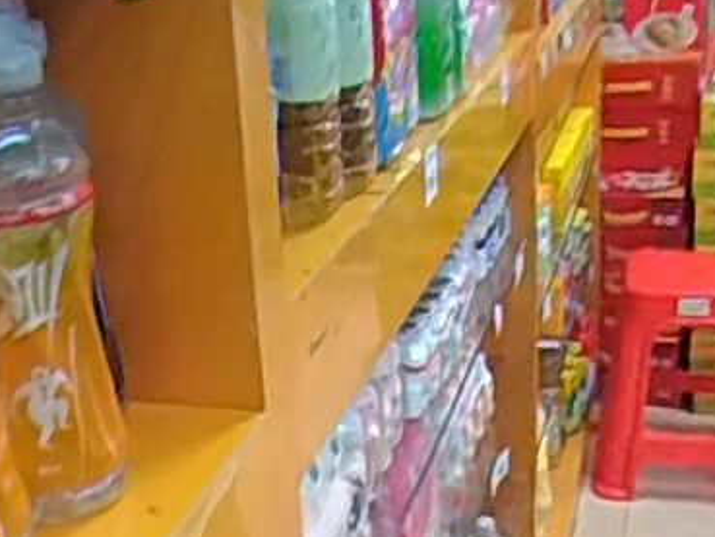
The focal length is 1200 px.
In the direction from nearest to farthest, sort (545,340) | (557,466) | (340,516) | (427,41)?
(340,516) → (427,41) → (545,340) → (557,466)

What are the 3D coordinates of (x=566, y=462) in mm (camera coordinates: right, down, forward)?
(471, 438, 2772)

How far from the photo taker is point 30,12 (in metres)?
0.573

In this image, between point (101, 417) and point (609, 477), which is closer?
point (101, 417)

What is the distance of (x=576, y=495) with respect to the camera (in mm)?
2747

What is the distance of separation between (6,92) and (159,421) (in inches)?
8.82

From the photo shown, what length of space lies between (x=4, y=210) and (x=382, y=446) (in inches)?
24.82

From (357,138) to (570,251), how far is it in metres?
1.880

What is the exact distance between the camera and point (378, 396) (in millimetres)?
1054

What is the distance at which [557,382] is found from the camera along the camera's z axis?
8.864ft

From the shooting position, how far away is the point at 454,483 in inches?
58.05

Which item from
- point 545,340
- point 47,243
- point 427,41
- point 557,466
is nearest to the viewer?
point 47,243

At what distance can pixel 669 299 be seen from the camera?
283.4 cm

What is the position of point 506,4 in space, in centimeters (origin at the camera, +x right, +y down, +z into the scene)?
(20.3, -36.1, 167.9)

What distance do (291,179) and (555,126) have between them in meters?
1.990

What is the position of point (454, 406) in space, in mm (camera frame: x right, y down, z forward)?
(114, 163, 1443)

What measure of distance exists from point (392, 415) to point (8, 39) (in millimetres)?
680

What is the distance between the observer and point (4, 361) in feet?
1.724

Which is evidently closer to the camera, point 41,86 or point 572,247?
point 41,86

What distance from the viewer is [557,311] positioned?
8.363ft

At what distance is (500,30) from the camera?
1600 mm

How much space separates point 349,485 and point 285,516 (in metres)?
0.261

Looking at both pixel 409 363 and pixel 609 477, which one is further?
pixel 609 477
